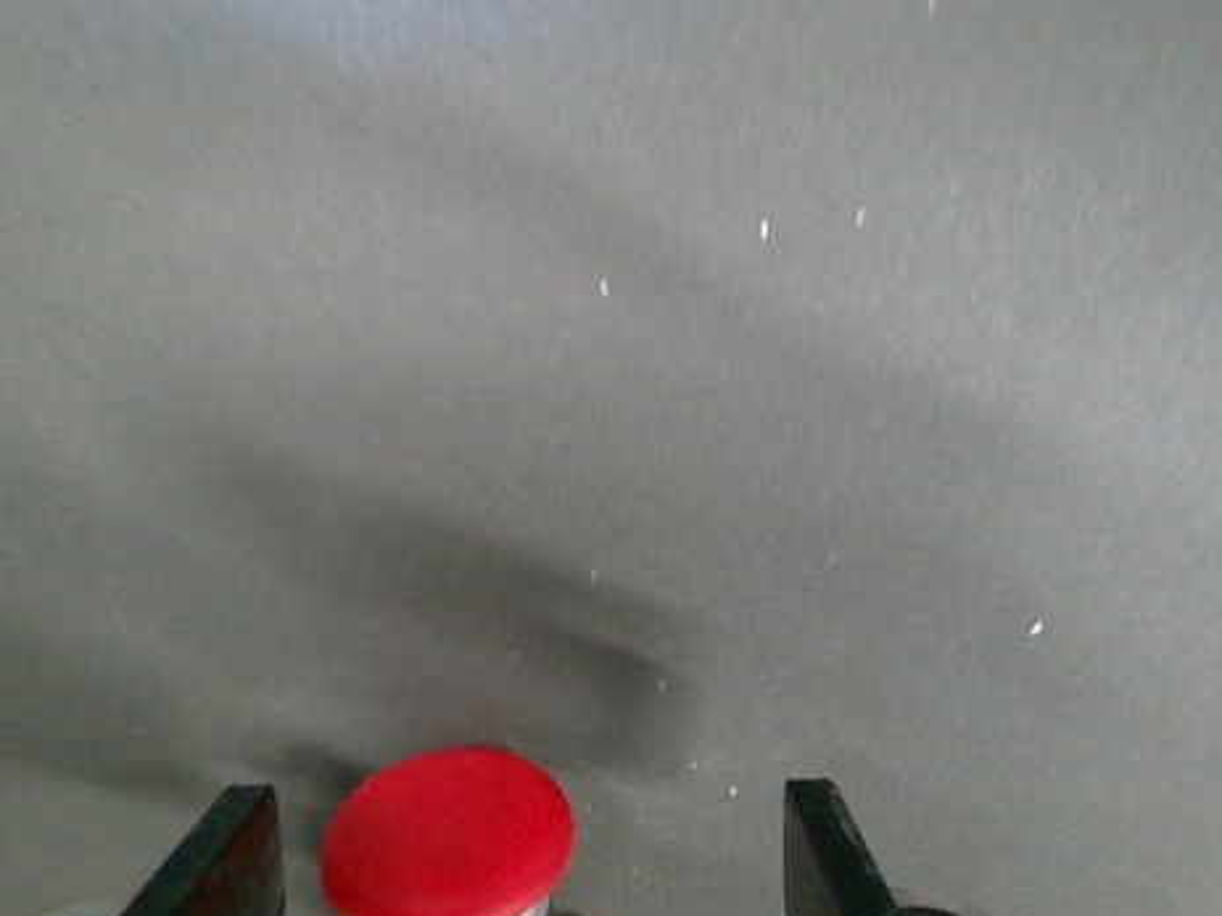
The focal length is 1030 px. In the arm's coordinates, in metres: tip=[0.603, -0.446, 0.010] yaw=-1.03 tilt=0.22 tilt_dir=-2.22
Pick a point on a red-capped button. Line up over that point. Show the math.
Red-capped button: pixel (447, 846)
Spot straight below the gripper: (535, 862)
Error right in the picture ≈ -0.013 m
Error up in the picture ≈ 0.011 m
Picture right, in the arm's axes = (cos(yaw), sin(yaw)) = (cos(-1.03), sin(-1.03)) = (0.515, -0.857)
Picture up, in the arm's axes = (-sin(yaw), cos(yaw)) = (0.857, 0.515)
Move = error right × picture right + error up × picture up = -0.013 × (0.515, -0.857) + 0.011 × (0.857, 0.515) = (0.003, 0.017) m
Goal = tip + move = (0.603, -0.446) + (0.003, 0.017) = (0.606, -0.429) m
Length of the move = √(0.003² + 0.017²) = 0.017 m
Lined up already (within 0.02 m)? 0.017 < 0.02, so yes
